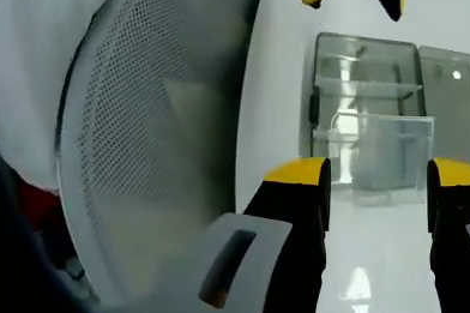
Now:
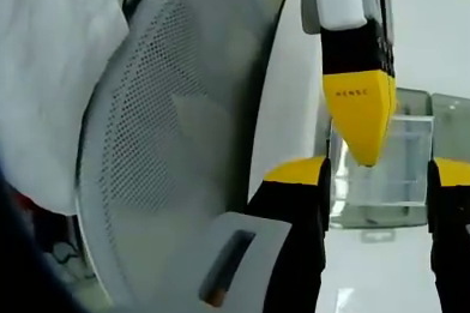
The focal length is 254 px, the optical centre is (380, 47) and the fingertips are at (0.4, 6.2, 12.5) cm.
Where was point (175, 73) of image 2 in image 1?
[160, 43]
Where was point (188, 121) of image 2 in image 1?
[174, 94]
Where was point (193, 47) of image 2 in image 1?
[177, 17]
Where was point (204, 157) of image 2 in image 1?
[188, 134]
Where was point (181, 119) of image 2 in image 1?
[166, 91]
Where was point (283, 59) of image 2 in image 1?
[267, 32]
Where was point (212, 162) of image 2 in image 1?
[197, 142]
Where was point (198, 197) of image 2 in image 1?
[183, 179]
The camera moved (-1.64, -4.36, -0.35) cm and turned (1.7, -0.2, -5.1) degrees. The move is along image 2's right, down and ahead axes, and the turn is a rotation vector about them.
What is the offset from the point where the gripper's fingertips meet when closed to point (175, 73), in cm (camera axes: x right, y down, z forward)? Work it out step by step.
Match in image 1: (160, 43)
Lens distortion: too large to triangulate
Depth by eye ≈ 17.7 cm
Right of the camera ≈ -18.8 cm
Down from the camera ≈ 2.4 cm
Offset = (right, down, depth) - fingertips = (-18.8, 2.4, 17.7) - (0.4, 6.2, 12.5) = (-19.2, -3.8, 5.2) cm
Between the fingers? no
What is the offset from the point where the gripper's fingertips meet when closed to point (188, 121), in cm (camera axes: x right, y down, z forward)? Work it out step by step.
Match in image 1: (174, 94)
Lens distortion: too large to triangulate
Depth by eye ≈ 18.9 cm
Right of the camera ≈ -18.7 cm
Down from the camera ≈ 7.3 cm
Offset = (right, down, depth) - fingertips = (-18.7, 7.3, 18.9) - (0.4, 6.2, 12.5) = (-19.1, 1.1, 6.4) cm
Between the fingers? no
